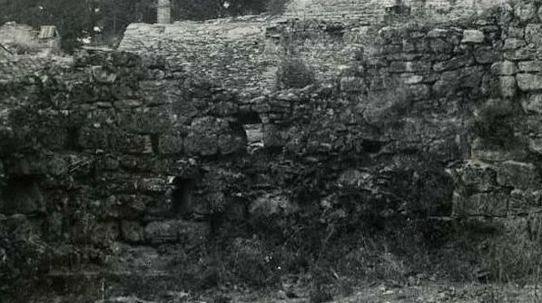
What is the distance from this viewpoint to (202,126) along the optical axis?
8.57 metres

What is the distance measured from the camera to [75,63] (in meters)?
8.34

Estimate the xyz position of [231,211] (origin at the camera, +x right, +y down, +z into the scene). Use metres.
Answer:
(-0.37, 0.57, 8.58)

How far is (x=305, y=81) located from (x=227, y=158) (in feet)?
31.3

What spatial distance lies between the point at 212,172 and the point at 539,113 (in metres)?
3.09

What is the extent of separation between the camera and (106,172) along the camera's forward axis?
8.39 metres

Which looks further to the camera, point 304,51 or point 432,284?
point 304,51

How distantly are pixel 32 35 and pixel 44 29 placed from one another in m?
1.11

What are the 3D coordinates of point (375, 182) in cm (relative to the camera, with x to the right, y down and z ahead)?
(99, 30, 848)

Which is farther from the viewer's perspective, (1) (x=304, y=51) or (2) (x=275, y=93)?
(1) (x=304, y=51)

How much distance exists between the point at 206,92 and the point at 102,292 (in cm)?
209

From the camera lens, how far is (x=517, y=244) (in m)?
7.73

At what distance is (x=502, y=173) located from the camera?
8158 millimetres

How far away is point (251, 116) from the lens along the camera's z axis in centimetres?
870

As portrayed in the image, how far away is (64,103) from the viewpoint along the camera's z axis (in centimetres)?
824

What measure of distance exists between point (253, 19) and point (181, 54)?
7.26 ft

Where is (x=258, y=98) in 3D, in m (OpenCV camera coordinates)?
(-0.12, -0.51, 8.64)

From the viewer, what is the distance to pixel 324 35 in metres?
19.8

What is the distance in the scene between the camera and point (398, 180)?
27.8 ft

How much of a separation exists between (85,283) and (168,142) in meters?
1.48

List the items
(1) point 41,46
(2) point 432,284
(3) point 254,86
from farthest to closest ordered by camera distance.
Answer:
(1) point 41,46
(3) point 254,86
(2) point 432,284

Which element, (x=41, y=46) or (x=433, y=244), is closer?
(x=433, y=244)

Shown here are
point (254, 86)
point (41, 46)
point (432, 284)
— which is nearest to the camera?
point (432, 284)
